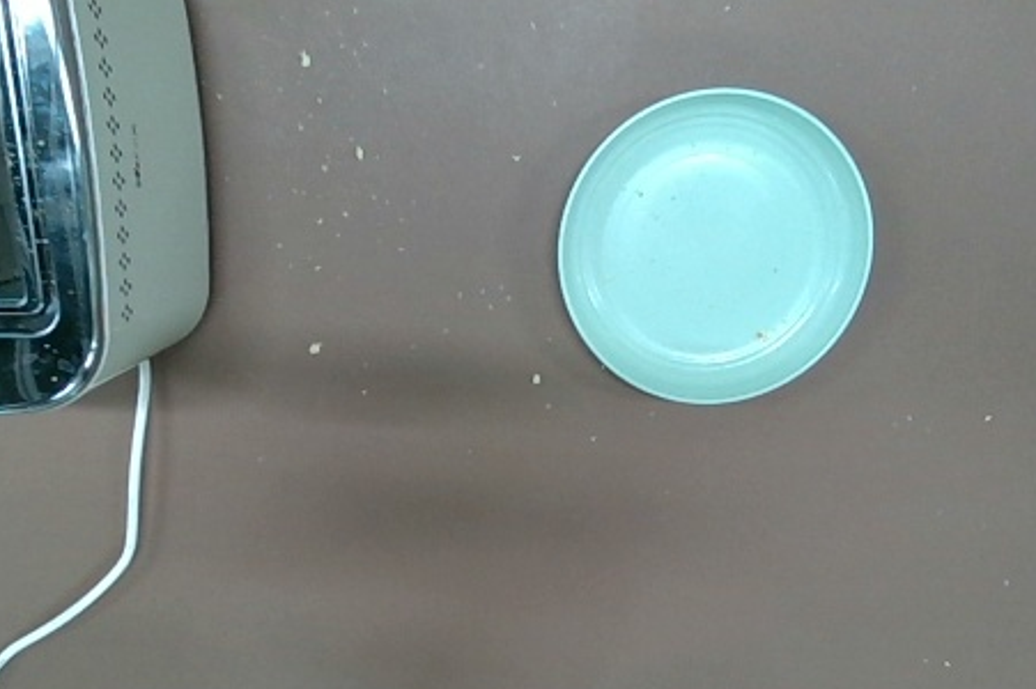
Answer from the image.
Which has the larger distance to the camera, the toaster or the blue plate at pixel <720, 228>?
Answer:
That would be the blue plate.
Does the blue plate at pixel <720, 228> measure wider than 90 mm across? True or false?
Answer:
true
